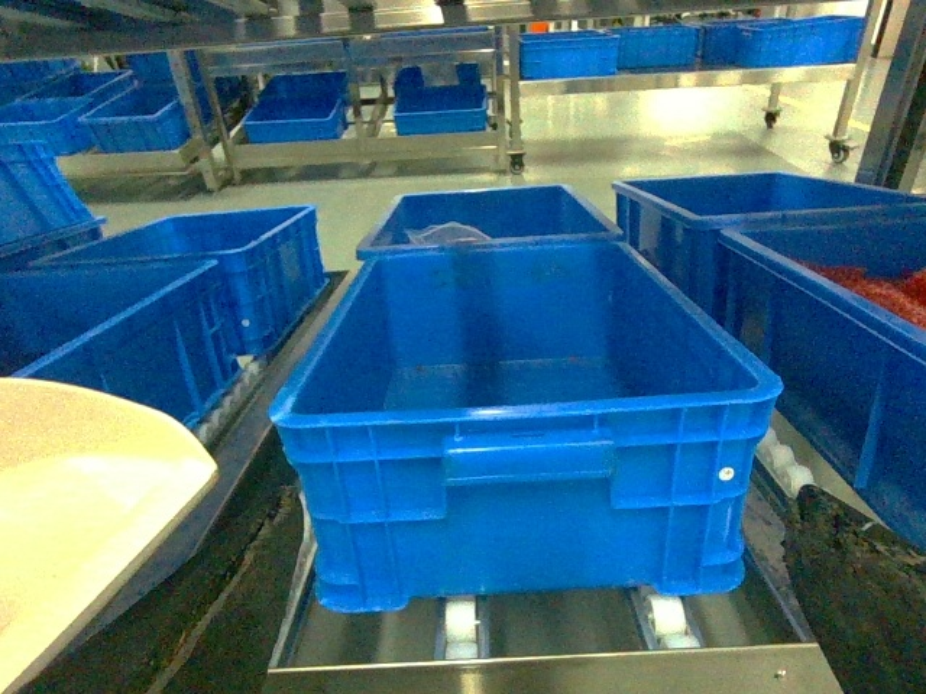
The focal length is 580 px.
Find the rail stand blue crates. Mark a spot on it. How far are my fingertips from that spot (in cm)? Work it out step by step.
Where the fingertips would meet: pixel (526, 489), depth ≈ 10.1 cm
Rail stand blue crates: pixel (528, 418), depth ≈ 34.3 cm
Ahead = object depth − fingertip depth = 34.3 − 10.1 = 24.2 cm
Right of the fingertips ≈ 2.3 cm
Down from the fingertips ≈ 1.3 cm
Straight-line distance = √(ahead² + right² + down²) = √(24.2² + 2.3² + 1.3²) = 24.3 cm
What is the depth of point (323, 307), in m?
1.07
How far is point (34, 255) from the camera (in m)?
0.97
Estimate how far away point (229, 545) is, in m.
0.08
